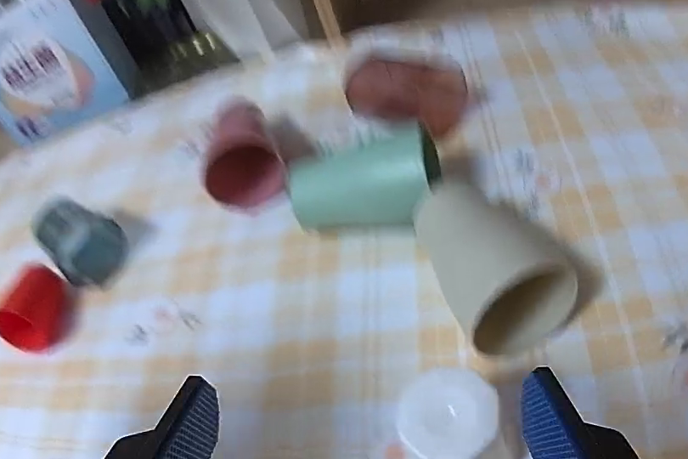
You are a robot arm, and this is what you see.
With the gripper camera view in mind, would the beige cup seen at (507, 279) be wider than 0.029m? Write 1 for yes and 0 for no.
Answer: 1
Which direction, right or left, would a robot push the green cup seen at (375, 184) to get it to the beige cup seen at (507, 279)?
Answer: right
Moving the small white cup seen at (465, 452) so it sits at the green cup seen at (375, 184): farther from the camera, or closer to the camera?
Answer: farther
Would the small white cup seen at (465, 452) have to shift to the right or to the left to be centred horizontally in the shot?
Answer: left
Image-space vertical direction needed to move the beige cup seen at (507, 279) onto the small white cup seen at (465, 452): up or down?
Answer: down
